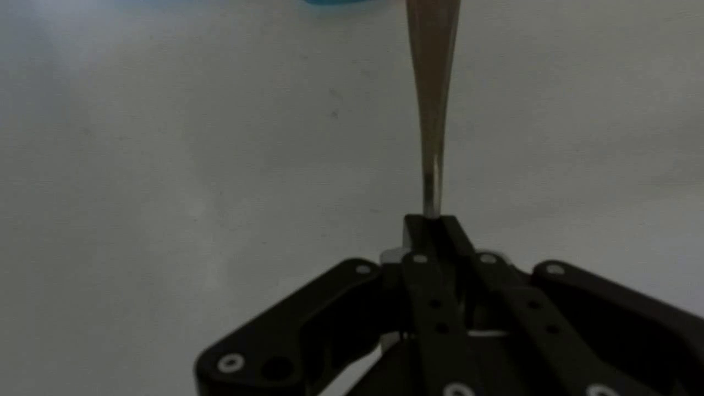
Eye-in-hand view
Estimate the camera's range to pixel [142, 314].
About 27.2cm.
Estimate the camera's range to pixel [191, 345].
About 28.3cm.
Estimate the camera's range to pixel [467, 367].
About 7.5cm.
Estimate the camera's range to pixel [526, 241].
About 26.0cm.
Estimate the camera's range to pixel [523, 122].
About 23.4cm.
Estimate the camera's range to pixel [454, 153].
About 24.0cm.
